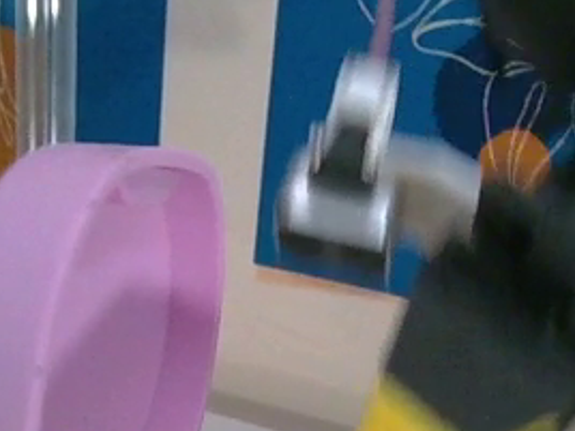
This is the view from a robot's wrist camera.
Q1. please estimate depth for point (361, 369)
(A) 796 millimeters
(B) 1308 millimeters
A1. A

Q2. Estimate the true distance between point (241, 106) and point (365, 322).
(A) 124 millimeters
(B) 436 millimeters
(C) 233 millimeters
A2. C

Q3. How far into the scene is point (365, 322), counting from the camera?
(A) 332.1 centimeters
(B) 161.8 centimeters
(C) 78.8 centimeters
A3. C

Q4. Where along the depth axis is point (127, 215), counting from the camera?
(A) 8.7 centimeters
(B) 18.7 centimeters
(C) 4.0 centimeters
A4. A

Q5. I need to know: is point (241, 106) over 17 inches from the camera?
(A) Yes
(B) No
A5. A

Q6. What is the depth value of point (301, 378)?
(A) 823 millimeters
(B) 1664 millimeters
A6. A

